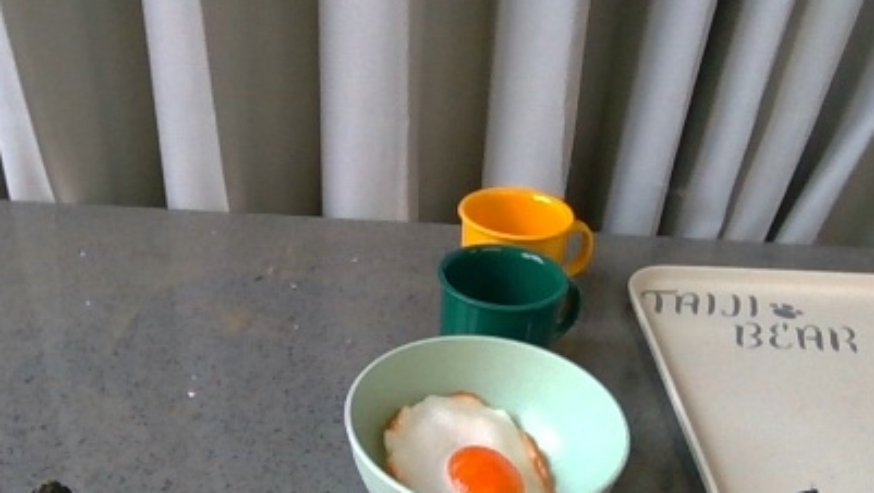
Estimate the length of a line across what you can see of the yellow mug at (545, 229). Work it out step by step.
Real size: about 9.8 cm
Opposite edges: (458, 206), (593, 242)
Apparent size = sqrt((593 - 458)^2 + (242 - 206)^2) = 140 px
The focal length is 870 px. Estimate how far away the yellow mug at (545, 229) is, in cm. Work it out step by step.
Depth = focal length * real size / apparent size = 870 * 9.8 / 140 = 60.9 cm
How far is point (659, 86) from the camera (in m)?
0.628
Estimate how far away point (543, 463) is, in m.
0.440
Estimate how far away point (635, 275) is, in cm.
61.3
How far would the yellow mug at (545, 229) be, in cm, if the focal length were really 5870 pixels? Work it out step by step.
Depth = focal length * real size / apparent size = 5870 * 9.8 / 140 = 410.9 cm
